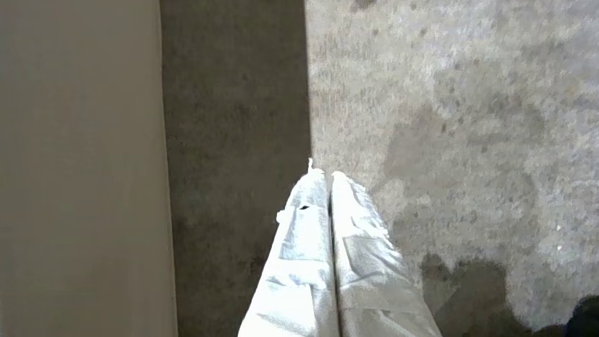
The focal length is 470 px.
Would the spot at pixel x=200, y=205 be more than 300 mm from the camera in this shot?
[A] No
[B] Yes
[B] Yes
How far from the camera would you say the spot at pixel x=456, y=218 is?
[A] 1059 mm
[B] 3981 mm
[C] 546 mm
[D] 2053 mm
[C] 546 mm
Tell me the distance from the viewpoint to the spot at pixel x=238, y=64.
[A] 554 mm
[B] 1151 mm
[A] 554 mm
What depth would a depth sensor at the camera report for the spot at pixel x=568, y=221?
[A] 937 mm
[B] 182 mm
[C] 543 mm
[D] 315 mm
[C] 543 mm
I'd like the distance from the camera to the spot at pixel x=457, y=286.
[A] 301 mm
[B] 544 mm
[B] 544 mm
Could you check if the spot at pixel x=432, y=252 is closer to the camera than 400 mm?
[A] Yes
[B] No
[B] No
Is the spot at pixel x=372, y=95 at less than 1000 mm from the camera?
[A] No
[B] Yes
[B] Yes
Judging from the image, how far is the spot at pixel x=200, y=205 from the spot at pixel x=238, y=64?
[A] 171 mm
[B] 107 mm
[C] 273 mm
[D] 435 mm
[A] 171 mm
